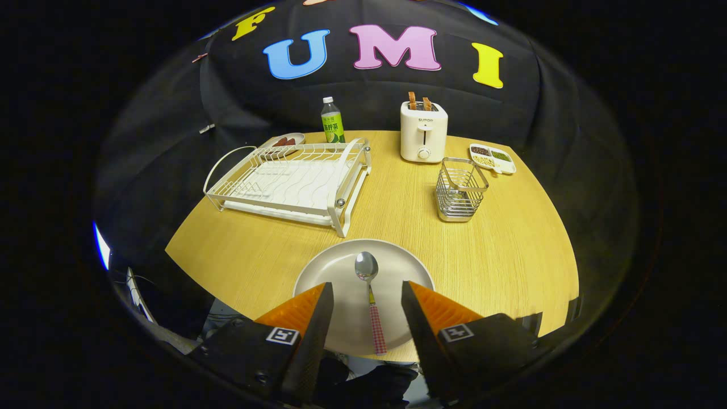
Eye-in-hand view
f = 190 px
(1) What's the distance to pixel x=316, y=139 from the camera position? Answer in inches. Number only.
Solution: 26.6
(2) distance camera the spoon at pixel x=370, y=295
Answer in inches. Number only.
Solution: 9.0
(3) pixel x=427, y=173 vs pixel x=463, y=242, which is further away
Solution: pixel x=427, y=173
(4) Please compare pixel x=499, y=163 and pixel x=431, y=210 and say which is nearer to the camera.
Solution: pixel x=431, y=210
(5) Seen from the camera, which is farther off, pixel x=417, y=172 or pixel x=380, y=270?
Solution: pixel x=417, y=172
